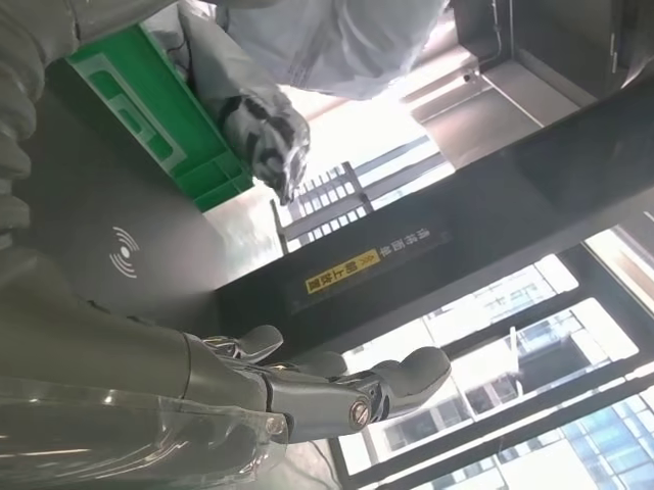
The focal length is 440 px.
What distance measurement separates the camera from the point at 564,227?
0.45m

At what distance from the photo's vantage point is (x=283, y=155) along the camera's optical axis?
0.60 metres

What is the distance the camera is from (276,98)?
2.060 feet

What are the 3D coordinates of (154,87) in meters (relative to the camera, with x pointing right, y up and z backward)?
(-0.232, 0.213, -0.594)

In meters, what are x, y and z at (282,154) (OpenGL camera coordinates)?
(-0.060, 0.122, -0.599)

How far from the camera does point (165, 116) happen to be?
0.62 meters

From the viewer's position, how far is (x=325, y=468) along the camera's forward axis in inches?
30.92

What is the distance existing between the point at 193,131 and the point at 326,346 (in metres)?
0.38

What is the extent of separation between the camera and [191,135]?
0.65 meters

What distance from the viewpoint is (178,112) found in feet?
2.05

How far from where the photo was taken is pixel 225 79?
0.63 m

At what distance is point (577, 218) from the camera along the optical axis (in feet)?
1.47

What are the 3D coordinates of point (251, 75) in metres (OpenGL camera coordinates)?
(-0.108, 0.246, -0.638)
